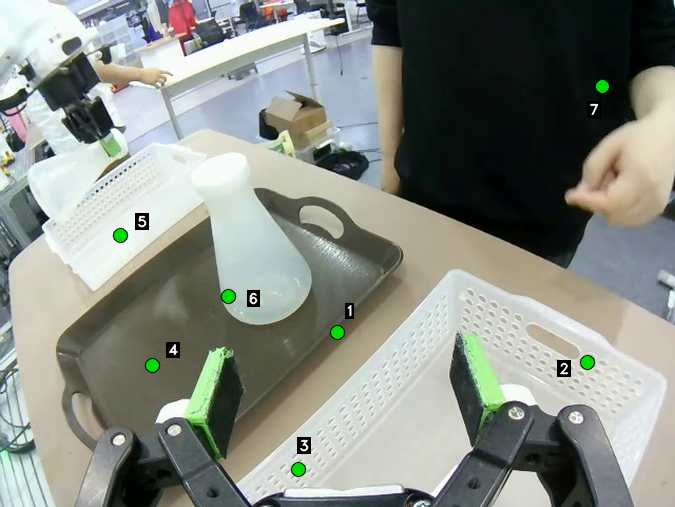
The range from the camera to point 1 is 39.0 centimeters.
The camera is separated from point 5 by 51.8 centimeters.
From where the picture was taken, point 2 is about 25.5 centimeters away.
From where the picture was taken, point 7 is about 33.2 centimeters away.
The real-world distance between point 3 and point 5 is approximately 44.8 centimeters.
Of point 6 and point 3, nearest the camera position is point 3.
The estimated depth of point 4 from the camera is 39.0 centimeters.
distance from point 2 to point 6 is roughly 34.7 centimeters
